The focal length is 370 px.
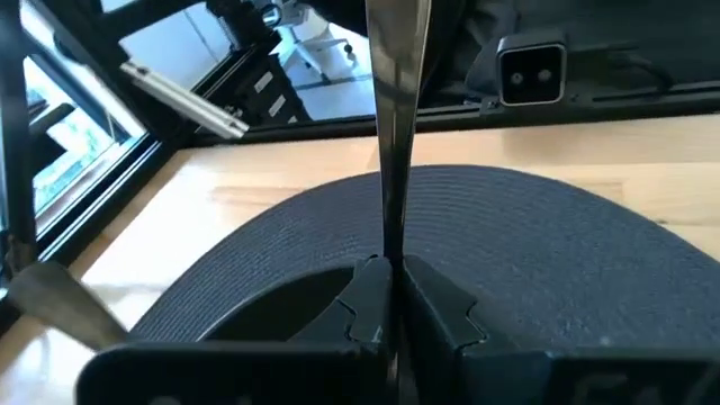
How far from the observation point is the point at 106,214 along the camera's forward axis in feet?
1.341

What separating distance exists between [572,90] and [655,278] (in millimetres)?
147

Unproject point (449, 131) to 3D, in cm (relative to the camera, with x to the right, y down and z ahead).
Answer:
(7.7, -6.7, 32.5)

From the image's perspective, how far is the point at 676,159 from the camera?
0.221m

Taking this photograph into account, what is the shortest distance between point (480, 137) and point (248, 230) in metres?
0.210

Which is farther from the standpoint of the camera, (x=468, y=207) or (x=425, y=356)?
(x=468, y=207)

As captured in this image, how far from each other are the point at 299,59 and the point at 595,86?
2508mm

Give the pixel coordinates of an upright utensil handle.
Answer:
(394, 146)

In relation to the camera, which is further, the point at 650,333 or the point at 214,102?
the point at 214,102

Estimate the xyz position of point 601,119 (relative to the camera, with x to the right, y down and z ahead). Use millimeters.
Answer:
(173, -62, 262)

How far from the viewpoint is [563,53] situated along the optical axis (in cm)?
24.3

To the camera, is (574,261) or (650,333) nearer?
(650,333)

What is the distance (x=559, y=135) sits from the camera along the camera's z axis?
0.889 ft

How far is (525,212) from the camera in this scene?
223 mm

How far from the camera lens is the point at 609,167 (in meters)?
0.234

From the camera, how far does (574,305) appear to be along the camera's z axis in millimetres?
175

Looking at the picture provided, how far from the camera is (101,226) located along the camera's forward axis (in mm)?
404

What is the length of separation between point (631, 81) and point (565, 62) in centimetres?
4.6
